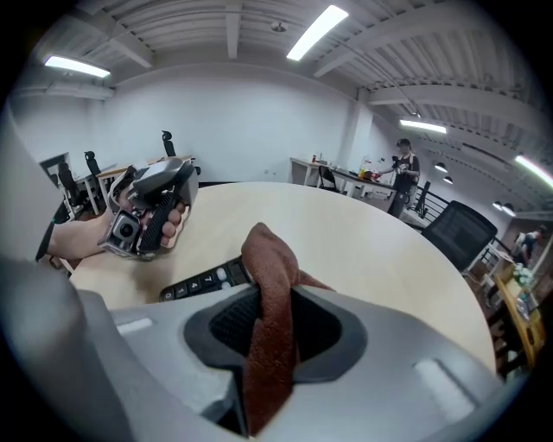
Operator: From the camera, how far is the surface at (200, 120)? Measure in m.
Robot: I'd estimate 2.102 m.
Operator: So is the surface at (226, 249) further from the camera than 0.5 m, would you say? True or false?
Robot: False
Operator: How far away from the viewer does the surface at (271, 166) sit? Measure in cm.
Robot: It's about 302.8 cm away.
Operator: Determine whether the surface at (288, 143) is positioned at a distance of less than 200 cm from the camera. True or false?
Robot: False
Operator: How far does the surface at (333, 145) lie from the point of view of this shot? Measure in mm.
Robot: Maybe 3025 mm.
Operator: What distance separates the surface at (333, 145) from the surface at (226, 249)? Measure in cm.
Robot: 383.7 cm or so.
